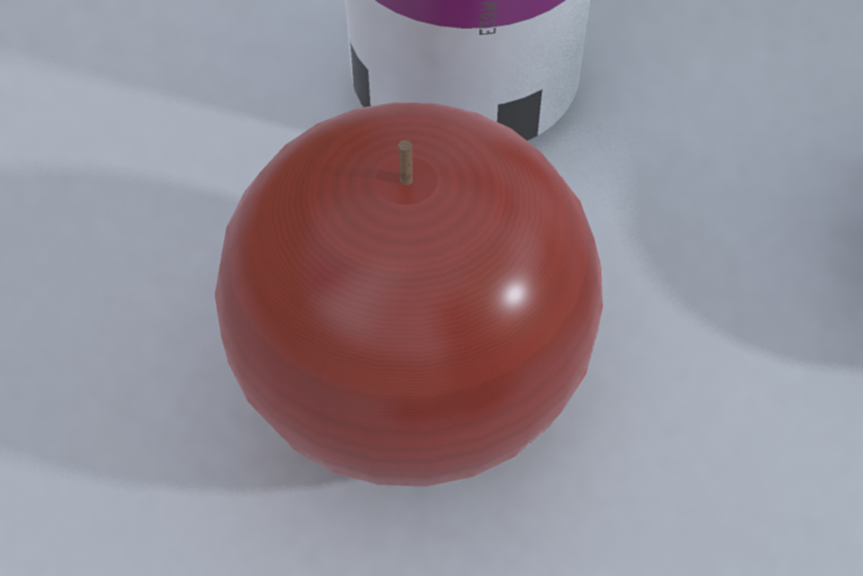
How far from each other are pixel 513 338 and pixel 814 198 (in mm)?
138

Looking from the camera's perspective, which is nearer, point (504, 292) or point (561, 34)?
point (504, 292)

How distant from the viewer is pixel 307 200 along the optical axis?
0.781 ft

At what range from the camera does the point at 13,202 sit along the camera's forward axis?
0.333 metres

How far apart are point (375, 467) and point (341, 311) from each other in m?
0.037

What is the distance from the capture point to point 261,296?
9.37 inches

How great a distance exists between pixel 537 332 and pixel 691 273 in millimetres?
96

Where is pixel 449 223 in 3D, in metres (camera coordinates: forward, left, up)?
(0.232, -0.003, 0.012)

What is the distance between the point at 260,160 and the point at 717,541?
16.0cm

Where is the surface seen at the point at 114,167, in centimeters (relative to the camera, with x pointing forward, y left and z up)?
(34.0, 8.8, 3.3)

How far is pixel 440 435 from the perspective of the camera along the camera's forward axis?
23.8 cm

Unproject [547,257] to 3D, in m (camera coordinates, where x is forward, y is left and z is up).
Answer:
(0.238, -0.023, 0.006)

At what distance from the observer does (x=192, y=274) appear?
319 mm

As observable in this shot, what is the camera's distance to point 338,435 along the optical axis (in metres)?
0.240

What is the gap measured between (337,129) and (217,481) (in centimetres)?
9.0

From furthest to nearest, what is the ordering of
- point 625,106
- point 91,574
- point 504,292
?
point 625,106 → point 91,574 → point 504,292

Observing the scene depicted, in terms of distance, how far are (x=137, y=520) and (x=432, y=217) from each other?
10.6 cm

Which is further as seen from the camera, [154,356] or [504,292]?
[154,356]

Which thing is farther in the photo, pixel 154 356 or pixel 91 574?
pixel 154 356

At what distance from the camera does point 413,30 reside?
301 millimetres

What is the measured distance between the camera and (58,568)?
0.273 meters

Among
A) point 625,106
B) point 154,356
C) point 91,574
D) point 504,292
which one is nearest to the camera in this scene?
point 504,292

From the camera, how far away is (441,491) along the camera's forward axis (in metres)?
0.284
